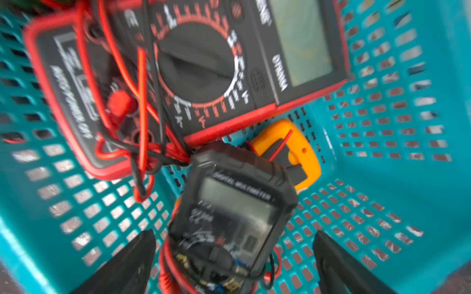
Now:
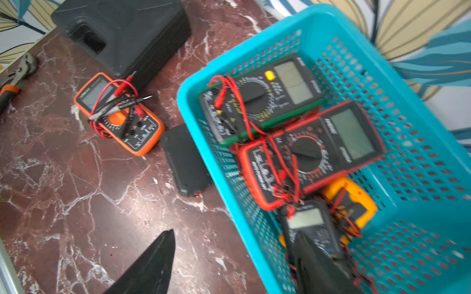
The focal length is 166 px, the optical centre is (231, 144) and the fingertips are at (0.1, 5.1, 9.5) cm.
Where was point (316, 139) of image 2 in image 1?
[226, 30]
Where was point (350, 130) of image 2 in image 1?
[298, 17]
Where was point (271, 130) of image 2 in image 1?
out of view
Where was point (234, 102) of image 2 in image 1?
out of view
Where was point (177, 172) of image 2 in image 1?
out of view
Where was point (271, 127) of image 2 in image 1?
out of view
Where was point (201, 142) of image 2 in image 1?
out of view
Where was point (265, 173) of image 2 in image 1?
[90, 98]
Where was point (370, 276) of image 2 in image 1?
[283, 262]
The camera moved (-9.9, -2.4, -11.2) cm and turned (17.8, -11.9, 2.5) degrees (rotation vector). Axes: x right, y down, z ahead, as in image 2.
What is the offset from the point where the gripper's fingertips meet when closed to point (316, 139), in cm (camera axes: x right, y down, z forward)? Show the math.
In image 1: (226, 30)
Lens distortion: small
Corrected for the turn = (226, 30) rotated by (-17.8, 11.9, -2.5) degrees = (256, 93)
Disparity in x = 256 - 316 = -60 px
Pixels from centre = 256 - 231 = 25 px
Depth = (focal length · move right - pixels from centre · move ahead) / disparity = (166 · (-9.9) - 25 · (-11.2)) / (-60) = (-1643.4 - (-280)) / (-60) = -1363.4 / (-60) = 22.7 cm
Right of the camera = (x - centre x) · depth / focal length = (316 - 231) · 22.7 / 166 = 11.6 cm
Down from the camera = (y - centre y) · depth / focal length = (139 - 144) · 22.7 / 166 = -0.7 cm
Offset = (right, down, depth) - fingertips = (11.6, -0.7, 22.7) - (0.1, 5.1, 9.5) = (11.5, -5.8, 13.2) cm
Between the fingers? no
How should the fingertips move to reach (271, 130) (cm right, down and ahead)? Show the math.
In image 1: out of view, so can't triangulate
Estimated depth ≈ 23.3 cm
Right of the camera = (x - centre x) · depth / focal length = (271 - 231) · 23.3 / 166 = 5.6 cm
Down from the camera = (y - centre y) · depth / focal length = (130 - 144) · 23.3 / 166 = -2.0 cm
Offset = (right, down, depth) - fingertips = (5.6, -2.0, 23.3) - (0.1, 5.1, 9.5) = (5.5, -7.1, 13.8) cm
Between the fingers? no
